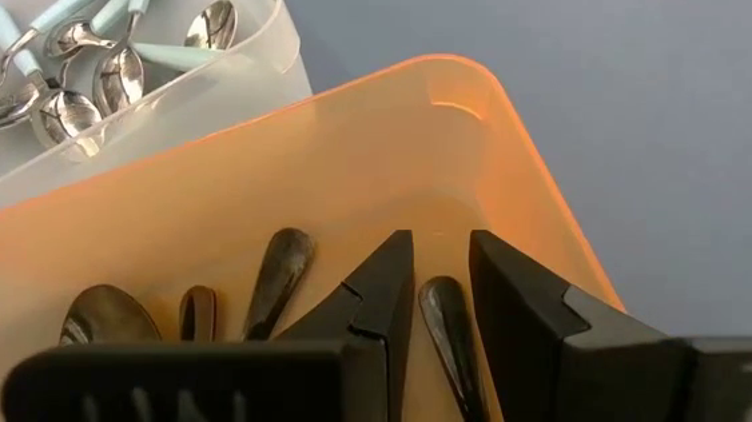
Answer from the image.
From the jaws, how far left or right is the thin spoon near (x=107, y=317)?
left by 0.107 meters
For the dark-handled spoon near (x=440, y=297), what's the left/right correction for the gripper?
left by 0.001 meters
How far forward of the tool tip is the thin spoon near (x=107, y=317), along the tool axis?
0.017 meters
How far to go forward till I'm level with the dark-handled spoon near (x=440, y=297)?
0.025 meters
